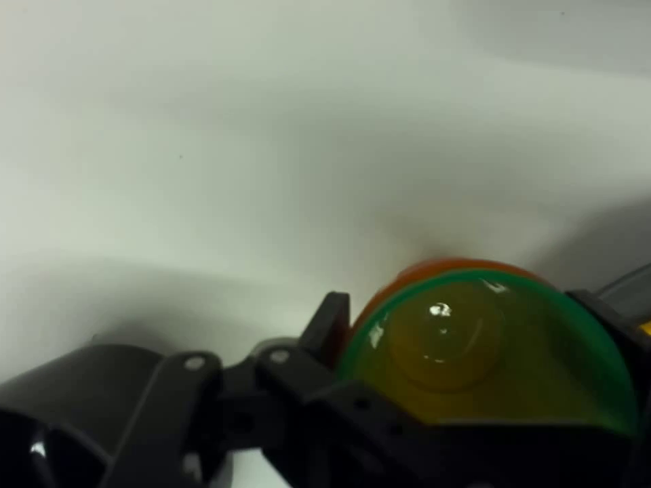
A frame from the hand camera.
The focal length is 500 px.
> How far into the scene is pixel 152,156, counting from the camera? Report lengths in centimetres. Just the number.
23.2
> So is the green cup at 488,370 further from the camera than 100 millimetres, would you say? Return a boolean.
True
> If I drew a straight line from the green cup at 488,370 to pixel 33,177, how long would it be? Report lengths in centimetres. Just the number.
22.0
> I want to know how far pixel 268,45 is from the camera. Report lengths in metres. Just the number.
0.218
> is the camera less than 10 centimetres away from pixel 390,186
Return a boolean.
False
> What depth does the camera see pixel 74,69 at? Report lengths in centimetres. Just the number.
23.1
